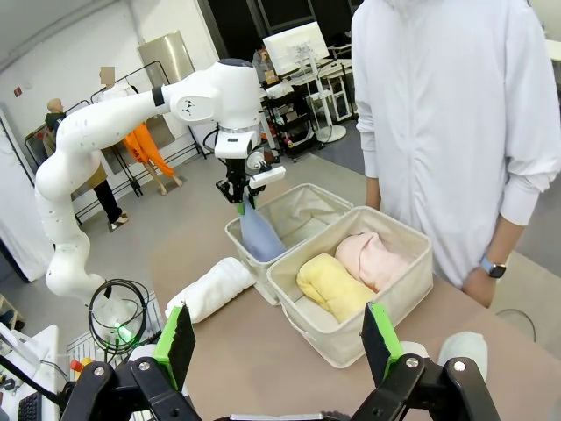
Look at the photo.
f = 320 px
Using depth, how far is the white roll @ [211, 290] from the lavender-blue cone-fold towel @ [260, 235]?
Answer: 0.181 m
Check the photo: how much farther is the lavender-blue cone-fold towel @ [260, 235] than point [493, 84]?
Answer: 0.379 m
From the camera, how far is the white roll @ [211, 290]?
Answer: 0.746 m
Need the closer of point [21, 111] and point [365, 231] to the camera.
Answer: Point [365, 231]
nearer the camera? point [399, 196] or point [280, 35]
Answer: Point [399, 196]
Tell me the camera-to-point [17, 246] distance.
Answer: 2.972 m
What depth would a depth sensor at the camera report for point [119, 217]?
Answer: 3.513 m
